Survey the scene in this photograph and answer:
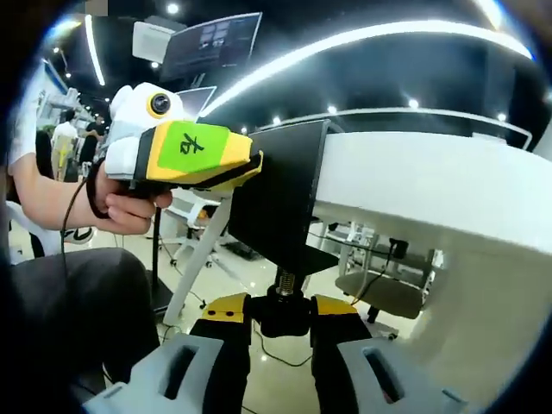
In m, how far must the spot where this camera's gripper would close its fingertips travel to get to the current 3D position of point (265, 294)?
1.32

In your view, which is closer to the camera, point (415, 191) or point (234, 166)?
point (415, 191)

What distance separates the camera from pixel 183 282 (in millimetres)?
644

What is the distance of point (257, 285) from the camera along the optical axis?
1.39m

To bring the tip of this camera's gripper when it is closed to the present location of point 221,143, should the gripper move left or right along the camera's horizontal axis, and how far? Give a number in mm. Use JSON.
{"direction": "left", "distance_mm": 35}

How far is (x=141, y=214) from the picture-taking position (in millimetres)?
140

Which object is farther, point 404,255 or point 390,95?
point 390,95

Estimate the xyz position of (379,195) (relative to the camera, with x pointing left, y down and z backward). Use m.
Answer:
(-0.025, -0.003, -0.043)

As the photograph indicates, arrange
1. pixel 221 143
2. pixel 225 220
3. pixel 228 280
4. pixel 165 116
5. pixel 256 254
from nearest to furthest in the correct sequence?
pixel 221 143 → pixel 165 116 → pixel 225 220 → pixel 228 280 → pixel 256 254

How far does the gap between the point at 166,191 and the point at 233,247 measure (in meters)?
2.12

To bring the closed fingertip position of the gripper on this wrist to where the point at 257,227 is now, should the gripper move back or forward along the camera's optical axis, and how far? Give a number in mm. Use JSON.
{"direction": "back", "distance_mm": 52}

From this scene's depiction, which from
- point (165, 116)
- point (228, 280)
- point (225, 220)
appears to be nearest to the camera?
point (165, 116)

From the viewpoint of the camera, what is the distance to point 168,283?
1.02 meters

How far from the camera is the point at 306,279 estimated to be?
1.26 m

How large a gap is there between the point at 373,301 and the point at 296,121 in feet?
12.66

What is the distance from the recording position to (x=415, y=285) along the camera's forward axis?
84.9 centimetres

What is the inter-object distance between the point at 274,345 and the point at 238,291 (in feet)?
1.89

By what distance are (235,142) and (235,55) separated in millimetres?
880

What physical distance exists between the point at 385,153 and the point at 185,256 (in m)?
1.78

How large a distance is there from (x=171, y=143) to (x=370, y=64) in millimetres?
2778

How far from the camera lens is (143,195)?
0.456 feet

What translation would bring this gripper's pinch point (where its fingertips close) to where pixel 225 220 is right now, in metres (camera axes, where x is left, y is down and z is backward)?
(0.225, -0.007, -0.512)

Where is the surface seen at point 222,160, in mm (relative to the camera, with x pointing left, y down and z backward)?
(23, -17, -63)

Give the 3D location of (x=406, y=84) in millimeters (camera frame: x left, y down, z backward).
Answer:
(-1732, -1745, -1694)

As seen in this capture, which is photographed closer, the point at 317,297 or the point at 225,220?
the point at 317,297

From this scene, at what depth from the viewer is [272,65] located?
1994 mm

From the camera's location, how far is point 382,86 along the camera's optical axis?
199.7 centimetres
